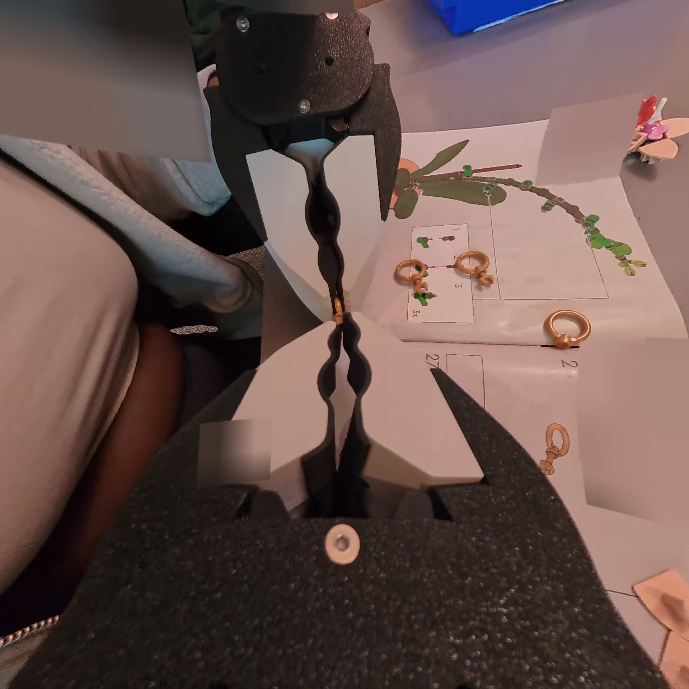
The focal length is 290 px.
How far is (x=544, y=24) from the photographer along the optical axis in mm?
294

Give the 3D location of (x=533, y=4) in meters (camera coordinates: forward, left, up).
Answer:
(0.302, -0.198, 0.356)

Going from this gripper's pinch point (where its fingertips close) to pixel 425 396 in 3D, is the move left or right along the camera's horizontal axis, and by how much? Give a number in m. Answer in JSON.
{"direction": "right", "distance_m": 0.025}

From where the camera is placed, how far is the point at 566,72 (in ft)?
0.83

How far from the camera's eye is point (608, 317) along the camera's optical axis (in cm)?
15.1

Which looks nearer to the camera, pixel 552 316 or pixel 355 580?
pixel 355 580

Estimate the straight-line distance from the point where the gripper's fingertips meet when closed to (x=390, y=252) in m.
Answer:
0.09

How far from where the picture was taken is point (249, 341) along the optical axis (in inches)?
13.42

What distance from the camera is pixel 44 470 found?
0.448 feet

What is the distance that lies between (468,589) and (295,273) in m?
0.14

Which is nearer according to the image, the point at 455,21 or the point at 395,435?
the point at 395,435

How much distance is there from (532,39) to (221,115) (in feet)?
1.13

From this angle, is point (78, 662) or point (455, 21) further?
point (455, 21)

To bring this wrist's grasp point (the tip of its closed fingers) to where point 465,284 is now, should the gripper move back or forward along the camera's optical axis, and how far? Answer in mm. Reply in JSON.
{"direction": "forward", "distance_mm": 35}

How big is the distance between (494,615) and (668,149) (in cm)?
27.6

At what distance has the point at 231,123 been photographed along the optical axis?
13.9 centimetres

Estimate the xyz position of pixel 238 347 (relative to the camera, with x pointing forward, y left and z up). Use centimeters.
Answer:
(33.2, 12.1, -0.3)

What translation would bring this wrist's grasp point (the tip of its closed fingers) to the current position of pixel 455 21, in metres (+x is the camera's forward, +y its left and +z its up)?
(0.163, -0.119, 0.331)

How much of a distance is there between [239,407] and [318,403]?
0.072 ft

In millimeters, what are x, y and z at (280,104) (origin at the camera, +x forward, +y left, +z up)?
(136, 30, 113)

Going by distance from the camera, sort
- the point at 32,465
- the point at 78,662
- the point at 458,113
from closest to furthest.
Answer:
the point at 78,662, the point at 32,465, the point at 458,113

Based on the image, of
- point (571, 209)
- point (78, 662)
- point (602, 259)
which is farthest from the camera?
point (571, 209)

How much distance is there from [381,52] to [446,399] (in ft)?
1.47

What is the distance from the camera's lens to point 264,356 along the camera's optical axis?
186 millimetres

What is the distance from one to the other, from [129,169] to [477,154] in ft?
0.93

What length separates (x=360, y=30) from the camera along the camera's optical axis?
134 mm

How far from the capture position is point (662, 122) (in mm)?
189
